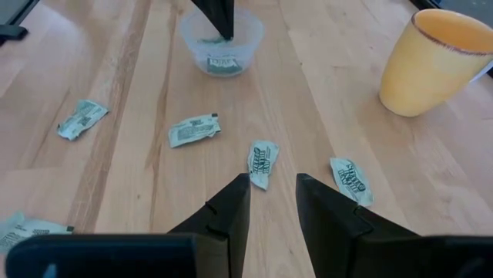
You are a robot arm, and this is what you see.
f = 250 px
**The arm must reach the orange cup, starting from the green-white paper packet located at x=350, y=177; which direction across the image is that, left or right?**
Right.

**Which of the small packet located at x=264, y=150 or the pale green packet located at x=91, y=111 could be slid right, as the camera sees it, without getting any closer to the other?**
The small packet.

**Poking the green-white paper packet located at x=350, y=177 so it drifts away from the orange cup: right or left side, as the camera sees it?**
Right.

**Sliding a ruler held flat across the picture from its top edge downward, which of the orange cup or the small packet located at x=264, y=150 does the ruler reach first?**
The orange cup.

